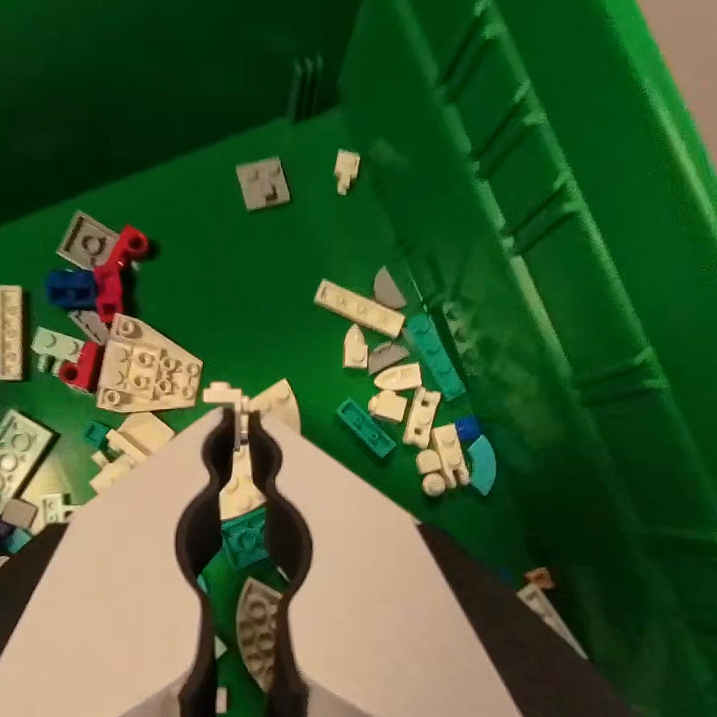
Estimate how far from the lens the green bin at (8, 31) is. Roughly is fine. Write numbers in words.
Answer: Fifteen centimetres.
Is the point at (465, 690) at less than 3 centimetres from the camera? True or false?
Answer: False.
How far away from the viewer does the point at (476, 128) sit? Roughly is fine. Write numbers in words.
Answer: Eighteen centimetres.
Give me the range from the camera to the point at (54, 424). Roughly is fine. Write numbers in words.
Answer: Eighteen centimetres.
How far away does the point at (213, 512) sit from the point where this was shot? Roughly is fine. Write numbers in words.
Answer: Ten centimetres.
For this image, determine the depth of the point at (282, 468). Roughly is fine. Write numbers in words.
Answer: Eleven centimetres.
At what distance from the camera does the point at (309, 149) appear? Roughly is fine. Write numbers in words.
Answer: Twenty-three centimetres.
